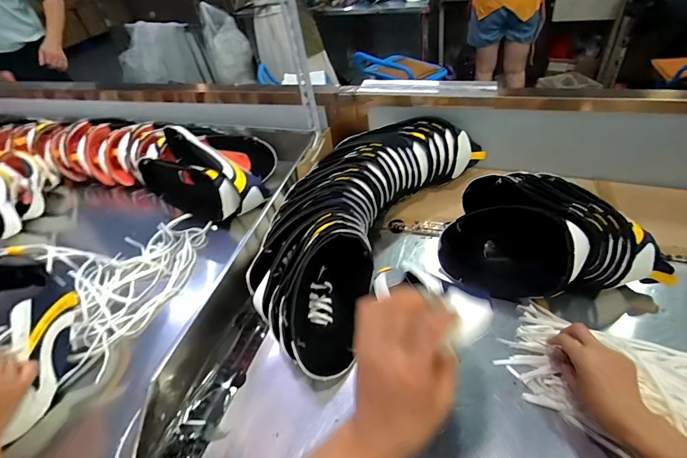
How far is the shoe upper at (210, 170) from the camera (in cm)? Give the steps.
Edges: (162, 129), (266, 200)
True size ≈ 26.9 cm
Size in pixels = √((266 - 162)² + (200 - 129)²) = 126 px
Focal length ≈ 360 px
Distance = focal length × true size / size in pixels = 360 × 26.9 / 126 = 76.9 cm
